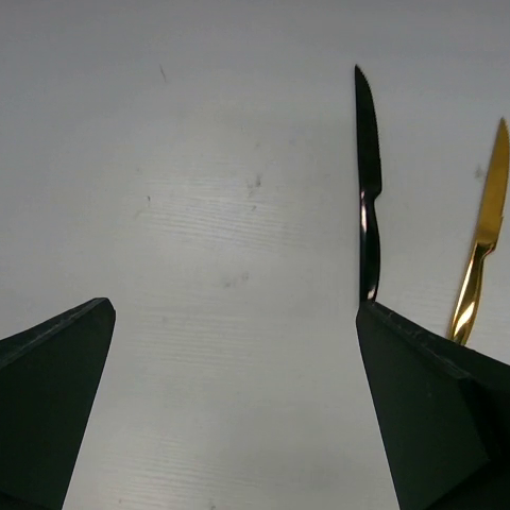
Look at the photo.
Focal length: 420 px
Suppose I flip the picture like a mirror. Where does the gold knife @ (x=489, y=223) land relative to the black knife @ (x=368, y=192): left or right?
left
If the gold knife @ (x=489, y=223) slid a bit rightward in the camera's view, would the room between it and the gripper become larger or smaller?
larger
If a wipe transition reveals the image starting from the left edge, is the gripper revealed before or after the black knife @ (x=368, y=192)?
before
